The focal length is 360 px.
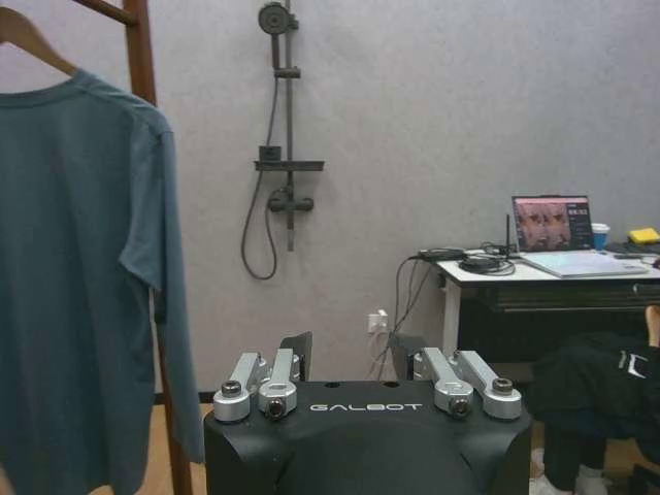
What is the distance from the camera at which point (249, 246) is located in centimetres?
143.5

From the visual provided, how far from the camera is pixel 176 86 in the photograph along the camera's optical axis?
131.6 centimetres

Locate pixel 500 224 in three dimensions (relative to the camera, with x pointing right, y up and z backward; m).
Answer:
(0.741, 0.101, -1.473)

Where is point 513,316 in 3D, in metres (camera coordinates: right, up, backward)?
(0.746, -0.260, -1.386)

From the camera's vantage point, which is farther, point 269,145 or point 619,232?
point 619,232

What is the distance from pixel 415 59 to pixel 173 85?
901 mm

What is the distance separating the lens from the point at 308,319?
1502 mm

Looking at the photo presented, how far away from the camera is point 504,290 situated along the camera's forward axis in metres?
1.139

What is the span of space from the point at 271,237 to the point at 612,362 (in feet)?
3.670

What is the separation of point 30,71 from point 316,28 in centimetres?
103.5

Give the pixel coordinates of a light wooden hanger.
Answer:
(30,36)

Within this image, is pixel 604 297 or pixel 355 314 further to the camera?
pixel 355 314

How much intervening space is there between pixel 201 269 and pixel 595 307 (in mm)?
1380

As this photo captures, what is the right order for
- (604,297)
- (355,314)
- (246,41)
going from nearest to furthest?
1. (604,297)
2. (246,41)
3. (355,314)

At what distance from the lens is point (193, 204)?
4.571 ft

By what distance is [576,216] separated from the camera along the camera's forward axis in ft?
4.339

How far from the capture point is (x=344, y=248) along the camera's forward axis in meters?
1.457

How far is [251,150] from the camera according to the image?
1.371m
